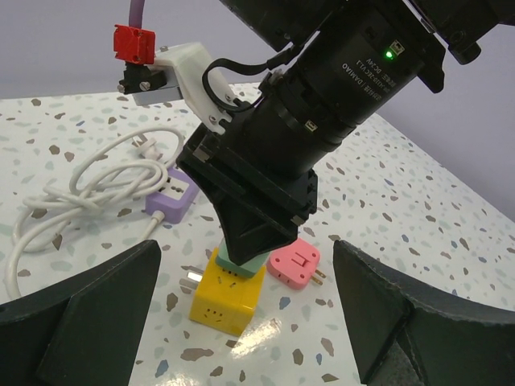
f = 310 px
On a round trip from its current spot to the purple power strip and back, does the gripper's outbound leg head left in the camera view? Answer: yes
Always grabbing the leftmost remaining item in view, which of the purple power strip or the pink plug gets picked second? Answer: the pink plug
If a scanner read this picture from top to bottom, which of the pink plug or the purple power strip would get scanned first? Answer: the purple power strip
